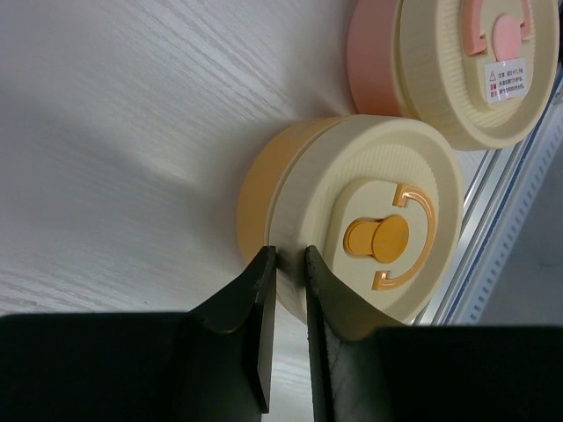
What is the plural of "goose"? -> Geese
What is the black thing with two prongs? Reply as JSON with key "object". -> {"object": "robot gripper"}
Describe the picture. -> A black gripper is positioned at one of two round, cream-lidded containers on a pale surface.
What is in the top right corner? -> A round pink and cream container
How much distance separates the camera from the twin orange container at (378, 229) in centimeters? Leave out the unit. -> 16
